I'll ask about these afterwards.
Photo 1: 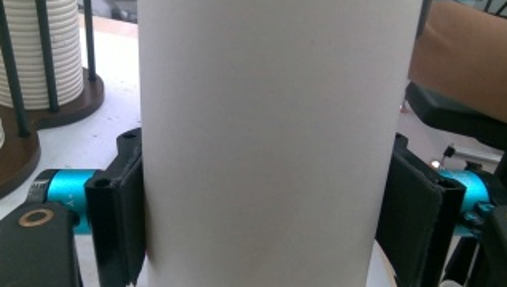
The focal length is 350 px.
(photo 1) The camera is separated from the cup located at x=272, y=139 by 6.3 centimetres.
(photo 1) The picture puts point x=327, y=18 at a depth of 5.7 centimetres.
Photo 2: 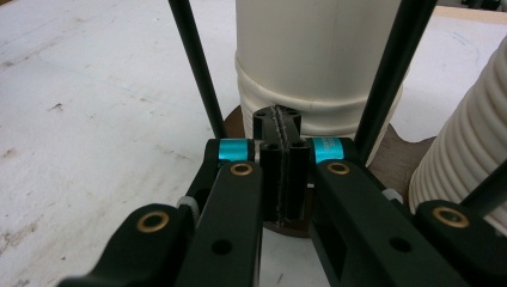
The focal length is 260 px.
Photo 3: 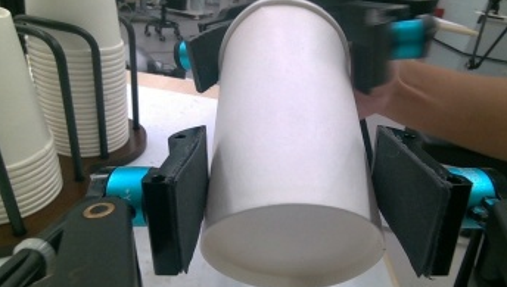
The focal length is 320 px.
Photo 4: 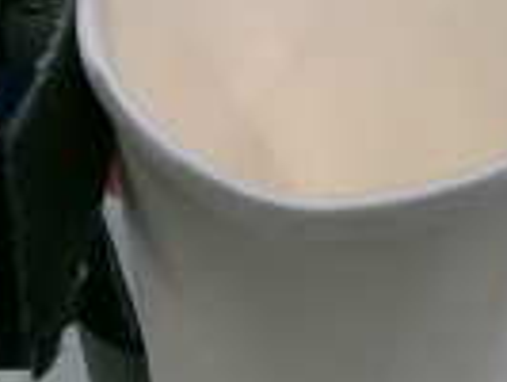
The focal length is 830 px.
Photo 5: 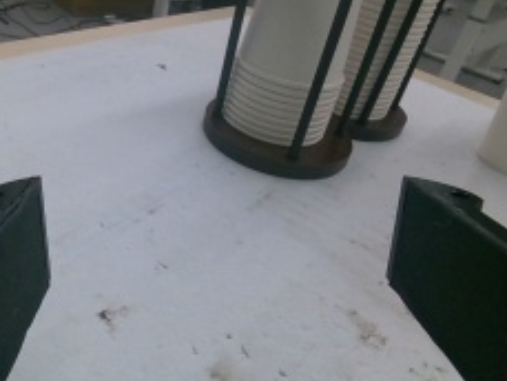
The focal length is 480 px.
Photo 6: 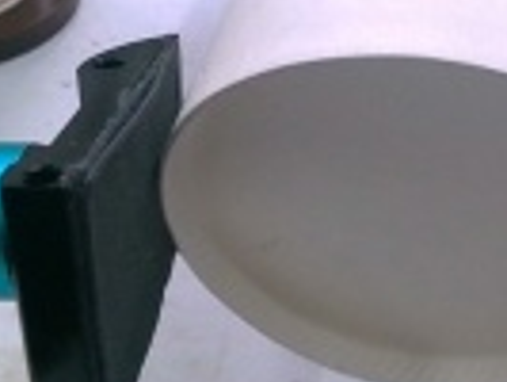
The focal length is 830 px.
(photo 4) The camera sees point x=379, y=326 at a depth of 8.1 centimetres.
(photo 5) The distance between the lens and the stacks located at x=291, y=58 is 29.6 centimetres.
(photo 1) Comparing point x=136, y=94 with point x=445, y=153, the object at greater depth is point x=445, y=153.
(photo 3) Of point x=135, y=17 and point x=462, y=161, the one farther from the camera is point x=135, y=17.
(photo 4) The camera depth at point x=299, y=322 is 8.1 centimetres.
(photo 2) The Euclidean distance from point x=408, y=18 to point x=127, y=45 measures 28.2 centimetres.
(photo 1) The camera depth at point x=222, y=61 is 5.9 centimetres.
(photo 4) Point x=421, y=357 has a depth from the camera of 8.6 centimetres.
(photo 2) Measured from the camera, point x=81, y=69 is 24.8 centimetres away.
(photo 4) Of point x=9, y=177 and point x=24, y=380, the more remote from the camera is point x=24, y=380.
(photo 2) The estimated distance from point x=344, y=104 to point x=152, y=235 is 7.5 centimetres.
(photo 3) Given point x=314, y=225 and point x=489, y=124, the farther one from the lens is point x=489, y=124.
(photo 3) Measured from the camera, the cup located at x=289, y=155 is 8.6 centimetres away.
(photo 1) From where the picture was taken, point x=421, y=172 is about 8.2 centimetres away.
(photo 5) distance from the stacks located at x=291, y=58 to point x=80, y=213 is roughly 15.5 centimetres
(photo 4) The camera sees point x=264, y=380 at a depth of 8.9 centimetres.
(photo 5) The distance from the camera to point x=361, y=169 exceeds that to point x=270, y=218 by 8.0 centimetres.
